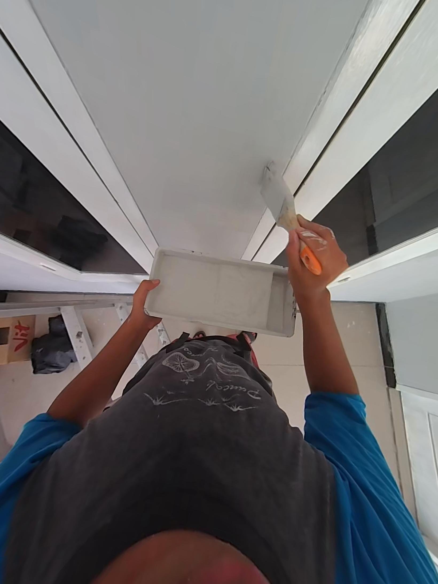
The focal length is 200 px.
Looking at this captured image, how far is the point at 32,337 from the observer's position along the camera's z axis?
4.843 ft

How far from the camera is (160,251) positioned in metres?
0.45

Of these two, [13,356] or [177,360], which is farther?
[13,356]

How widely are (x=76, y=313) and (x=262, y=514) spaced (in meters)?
0.84

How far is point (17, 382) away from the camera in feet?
4.98

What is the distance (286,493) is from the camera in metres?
0.18

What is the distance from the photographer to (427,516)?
1.38 meters

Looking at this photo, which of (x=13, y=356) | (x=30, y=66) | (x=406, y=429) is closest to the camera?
(x=30, y=66)

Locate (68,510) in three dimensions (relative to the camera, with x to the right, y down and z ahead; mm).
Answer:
(-122, 177, 164)

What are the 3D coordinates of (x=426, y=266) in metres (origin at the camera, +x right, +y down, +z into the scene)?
(1.420, -0.175, 1.379)

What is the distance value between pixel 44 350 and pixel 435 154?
3.02 meters

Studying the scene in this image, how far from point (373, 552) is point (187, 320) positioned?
0.35 m

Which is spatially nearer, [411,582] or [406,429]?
[411,582]

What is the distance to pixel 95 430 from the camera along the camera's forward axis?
23.4 cm

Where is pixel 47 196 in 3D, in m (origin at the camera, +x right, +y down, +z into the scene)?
(-1.217, -0.678, 1.426)

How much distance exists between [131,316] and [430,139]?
7.297 feet

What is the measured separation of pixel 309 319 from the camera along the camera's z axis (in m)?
0.37

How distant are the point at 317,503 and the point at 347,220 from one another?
2476mm

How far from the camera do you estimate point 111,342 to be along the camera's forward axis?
1.403 feet

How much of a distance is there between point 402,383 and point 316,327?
185.9 centimetres

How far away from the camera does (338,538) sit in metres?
0.17

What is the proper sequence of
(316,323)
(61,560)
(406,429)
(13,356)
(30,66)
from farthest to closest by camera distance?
(406,429), (13,356), (316,323), (30,66), (61,560)
